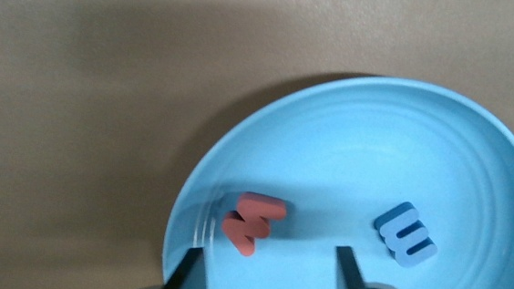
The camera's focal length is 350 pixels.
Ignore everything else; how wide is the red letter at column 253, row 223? 3.1 cm
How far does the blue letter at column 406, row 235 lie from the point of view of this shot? 19.3 cm
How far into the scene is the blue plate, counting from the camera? 18.1 cm
